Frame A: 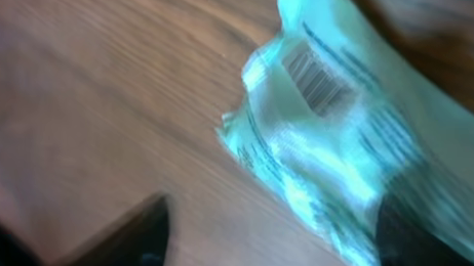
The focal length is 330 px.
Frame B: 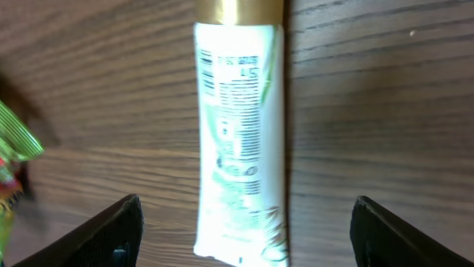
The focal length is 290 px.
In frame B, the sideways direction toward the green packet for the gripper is left.
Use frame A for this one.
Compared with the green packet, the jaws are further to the left in the image.
